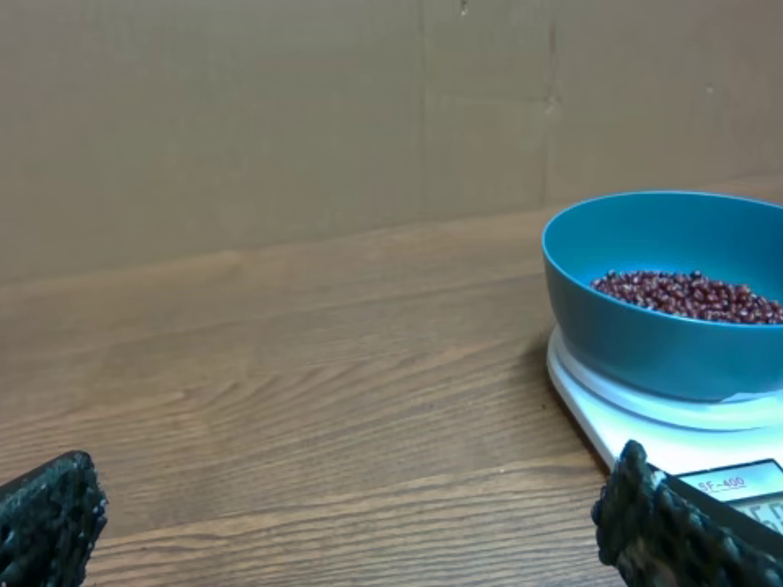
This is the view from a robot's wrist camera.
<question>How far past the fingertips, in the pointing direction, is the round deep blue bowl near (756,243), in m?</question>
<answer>Approx. 0.252 m</answer>
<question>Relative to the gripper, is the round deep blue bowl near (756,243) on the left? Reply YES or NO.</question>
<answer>NO</answer>
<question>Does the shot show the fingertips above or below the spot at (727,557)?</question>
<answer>Above</answer>
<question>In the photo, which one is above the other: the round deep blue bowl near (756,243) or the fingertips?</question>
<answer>The round deep blue bowl near (756,243)</answer>
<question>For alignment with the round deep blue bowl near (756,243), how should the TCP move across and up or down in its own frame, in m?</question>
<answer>Right: 0.258 m / down: 0.049 m</answer>
